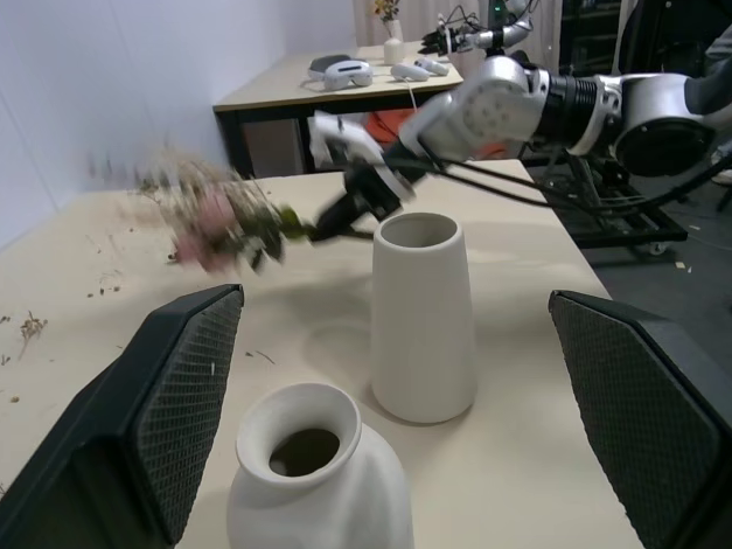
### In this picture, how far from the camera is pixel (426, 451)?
31.6cm, roughly.

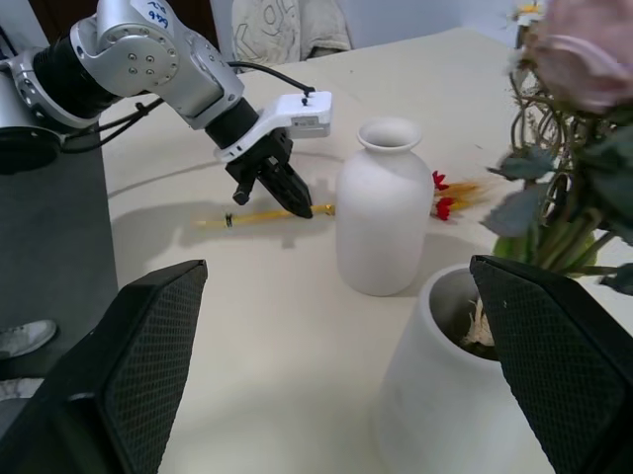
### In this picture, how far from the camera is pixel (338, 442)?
25.1cm, roughly.

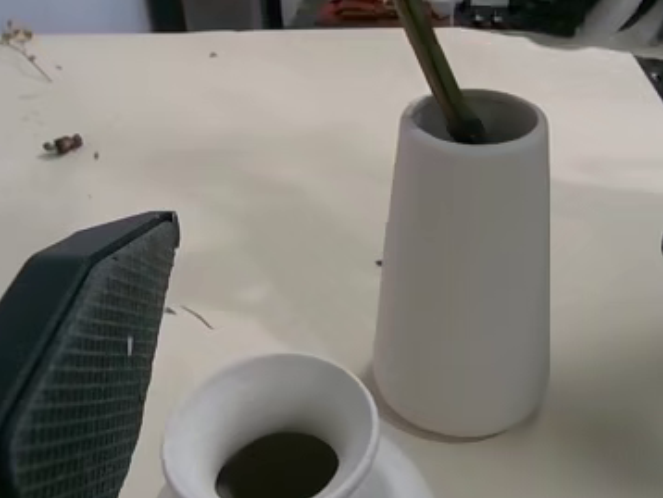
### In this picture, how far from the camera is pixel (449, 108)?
27.4cm, roughly.

